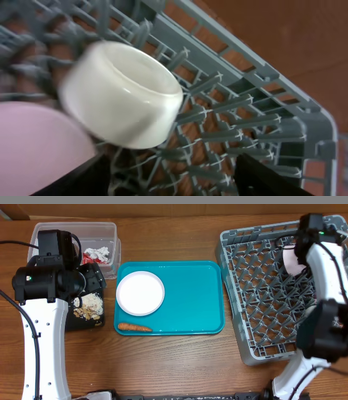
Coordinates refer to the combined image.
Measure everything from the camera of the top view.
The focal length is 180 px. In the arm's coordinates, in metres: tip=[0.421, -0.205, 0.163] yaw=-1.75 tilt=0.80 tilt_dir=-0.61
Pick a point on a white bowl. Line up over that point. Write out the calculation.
White bowl: at (136, 111)
Going straight down, the gripper lands at: (127, 153)
Offset right in the image ~ -0.012 m (as if seen from straight overhead; perspective puts the point's pixel right of the landing spot)
Offset up in the image ~ 0.036 m
Image right, in the arm's axes = (cos(yaw), sin(yaw)) = (cos(-1.75), sin(-1.75)) = (-0.178, -0.984)
Image up, in the arm's axes = (-sin(yaw), cos(yaw)) = (0.984, -0.178)
Move = offset right * image right + offset up * image up = -0.012 * (-0.178, -0.984) + 0.036 * (0.984, -0.178) = (0.038, 0.005) m
Goal = tip + move = (0.421, -0.205) + (0.038, 0.005) = (0.459, -0.200) m
Length of the move = sqrt(0.038**2 + 0.005**2) = 0.038 m
Already lined up (within 0.02 m)? 0.038 >= 0.02, so no
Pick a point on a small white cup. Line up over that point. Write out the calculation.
Small white cup: at (125, 95)
Going straight down, the gripper lands at: (127, 153)
Offset right in the image ~ -0.022 m
Offset up in the image ~ 0.047 m
Image right, in the arm's axes = (cos(yaw), sin(yaw)) = (cos(-1.75), sin(-1.75)) = (-0.178, -0.984)
Image up, in the arm's axes = (-sin(yaw), cos(yaw)) = (0.984, -0.178)
Move = offset right * image right + offset up * image up = -0.022 * (-0.178, -0.984) + 0.047 * (0.984, -0.178) = (0.050, 0.013) m
Goal = tip + move = (0.421, -0.205) + (0.050, 0.013) = (0.471, -0.192) m
Length of the move = sqrt(0.050**2 + 0.013**2) = 0.052 m
Already lined up (within 0.02 m)? 0.052 >= 0.02, so no
